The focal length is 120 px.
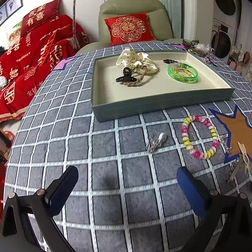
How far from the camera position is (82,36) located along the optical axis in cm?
111.0

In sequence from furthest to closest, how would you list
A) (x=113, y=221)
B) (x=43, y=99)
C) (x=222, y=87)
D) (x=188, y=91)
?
(x=43, y=99), (x=222, y=87), (x=188, y=91), (x=113, y=221)

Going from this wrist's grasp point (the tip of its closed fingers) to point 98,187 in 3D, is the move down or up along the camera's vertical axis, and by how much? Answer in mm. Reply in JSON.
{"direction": "down", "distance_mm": 31}

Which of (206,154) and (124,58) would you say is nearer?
(206,154)

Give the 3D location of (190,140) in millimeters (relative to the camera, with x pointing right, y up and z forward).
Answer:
(91, -20, 149)

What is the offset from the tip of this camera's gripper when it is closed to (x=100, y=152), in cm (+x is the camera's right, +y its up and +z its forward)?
(-3.6, 0.7, 2.6)

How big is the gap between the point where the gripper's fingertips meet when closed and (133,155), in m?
0.02

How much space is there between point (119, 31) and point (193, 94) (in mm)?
1057

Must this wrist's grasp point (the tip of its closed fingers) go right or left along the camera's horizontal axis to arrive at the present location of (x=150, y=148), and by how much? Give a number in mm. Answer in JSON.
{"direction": "right", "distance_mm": 30}

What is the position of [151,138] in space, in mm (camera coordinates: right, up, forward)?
(34, -18, 158)

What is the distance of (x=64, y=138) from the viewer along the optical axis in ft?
0.57

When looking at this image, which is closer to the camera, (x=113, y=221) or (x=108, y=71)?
(x=113, y=221)

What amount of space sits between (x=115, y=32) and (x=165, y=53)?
2.836ft

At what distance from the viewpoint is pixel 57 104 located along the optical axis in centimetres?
23.5

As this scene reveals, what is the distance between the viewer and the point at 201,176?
0.386 feet

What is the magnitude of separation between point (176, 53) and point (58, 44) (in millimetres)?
880

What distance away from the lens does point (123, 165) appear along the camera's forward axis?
0.461ft

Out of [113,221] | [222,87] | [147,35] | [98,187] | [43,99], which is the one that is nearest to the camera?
[113,221]

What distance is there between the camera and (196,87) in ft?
0.73

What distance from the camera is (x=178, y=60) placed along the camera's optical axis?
1.049 feet

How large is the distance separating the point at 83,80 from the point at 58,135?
172 mm

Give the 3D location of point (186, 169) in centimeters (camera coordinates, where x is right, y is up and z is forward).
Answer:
(5.6, -3.9, 9.6)

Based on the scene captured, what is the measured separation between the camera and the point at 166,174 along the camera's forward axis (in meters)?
0.13

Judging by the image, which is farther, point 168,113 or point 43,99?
point 43,99

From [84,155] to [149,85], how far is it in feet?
0.58

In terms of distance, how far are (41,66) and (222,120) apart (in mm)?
1286

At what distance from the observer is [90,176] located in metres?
0.14
